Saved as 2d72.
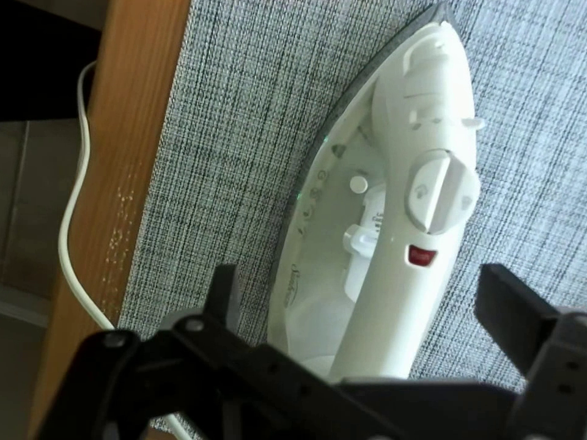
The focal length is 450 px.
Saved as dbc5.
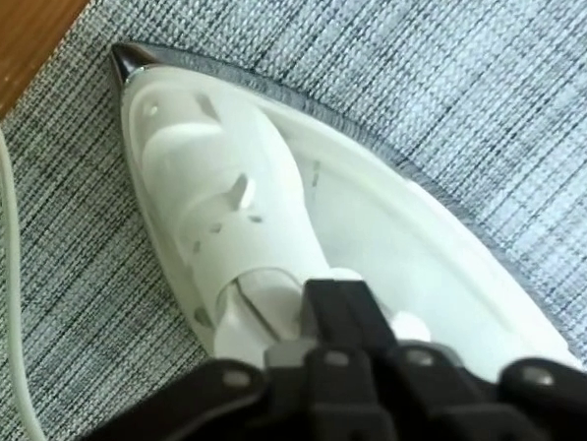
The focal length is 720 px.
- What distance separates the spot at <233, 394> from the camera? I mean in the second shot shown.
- 114 millimeters from the camera.
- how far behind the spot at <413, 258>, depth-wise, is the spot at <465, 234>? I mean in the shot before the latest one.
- Something like 121 millimeters.
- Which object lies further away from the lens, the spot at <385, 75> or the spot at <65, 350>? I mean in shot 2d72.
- The spot at <65, 350> is the more distant one.
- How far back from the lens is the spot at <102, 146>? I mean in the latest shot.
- 294 millimeters, roughly.
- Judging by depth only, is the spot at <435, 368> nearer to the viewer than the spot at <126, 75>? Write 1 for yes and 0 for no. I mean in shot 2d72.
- 0
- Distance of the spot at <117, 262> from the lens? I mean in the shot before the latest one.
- That's 331 millimeters.
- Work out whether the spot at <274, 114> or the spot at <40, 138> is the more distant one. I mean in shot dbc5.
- Probably the spot at <40, 138>.
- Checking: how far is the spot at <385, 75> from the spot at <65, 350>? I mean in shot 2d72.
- Roughly 311 millimeters.
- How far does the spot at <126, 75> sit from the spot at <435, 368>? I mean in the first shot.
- approx 309 millimeters
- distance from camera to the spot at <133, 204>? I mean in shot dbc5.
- The spot at <133, 204> sits about 300 millimeters away.
